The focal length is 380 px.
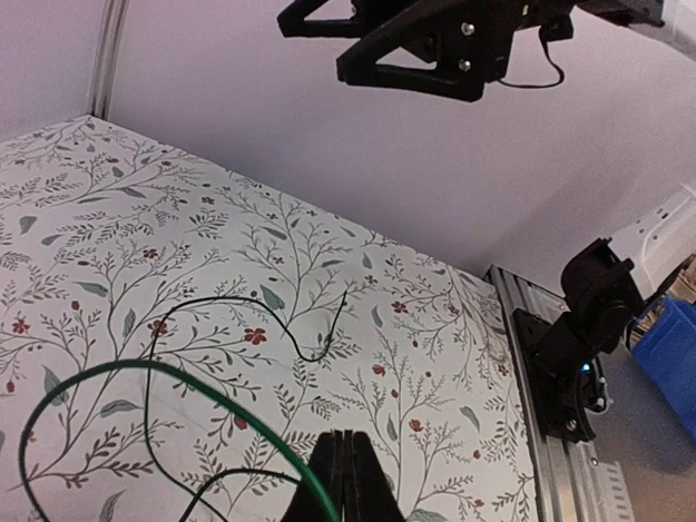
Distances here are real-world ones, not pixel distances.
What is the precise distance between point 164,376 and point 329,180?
39.0 cm

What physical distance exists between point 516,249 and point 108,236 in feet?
1.792

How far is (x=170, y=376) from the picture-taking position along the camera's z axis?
0.225 m

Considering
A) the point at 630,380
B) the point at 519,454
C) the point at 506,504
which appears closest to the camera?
the point at 506,504

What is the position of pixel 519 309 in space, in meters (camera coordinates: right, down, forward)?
(0.224, 0.065, 0.461)

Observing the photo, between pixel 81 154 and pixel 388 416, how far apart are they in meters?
0.472

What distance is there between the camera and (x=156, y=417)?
0.197 meters

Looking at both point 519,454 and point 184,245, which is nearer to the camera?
point 519,454

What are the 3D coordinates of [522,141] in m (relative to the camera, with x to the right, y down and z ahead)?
(0.243, -0.164, 0.472)

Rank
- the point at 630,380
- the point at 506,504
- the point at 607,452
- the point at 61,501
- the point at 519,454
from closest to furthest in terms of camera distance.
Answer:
the point at 61,501
the point at 506,504
the point at 519,454
the point at 607,452
the point at 630,380

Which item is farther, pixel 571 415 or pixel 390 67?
pixel 571 415

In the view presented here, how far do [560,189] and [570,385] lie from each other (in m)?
0.290

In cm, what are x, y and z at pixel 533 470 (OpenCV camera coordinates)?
(15.9, 17.9, 26.5)

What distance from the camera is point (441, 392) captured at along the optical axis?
30.8 centimetres

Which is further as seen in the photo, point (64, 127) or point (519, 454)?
point (64, 127)

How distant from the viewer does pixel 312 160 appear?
53.9cm

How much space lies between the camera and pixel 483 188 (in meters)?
0.516

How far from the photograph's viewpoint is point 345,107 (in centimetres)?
49.5

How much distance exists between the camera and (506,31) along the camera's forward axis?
154mm

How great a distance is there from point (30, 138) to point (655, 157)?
0.914m

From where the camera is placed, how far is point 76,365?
0.197 metres

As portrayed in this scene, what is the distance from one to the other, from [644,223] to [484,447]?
26.5 centimetres

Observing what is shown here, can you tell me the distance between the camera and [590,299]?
30.5 cm
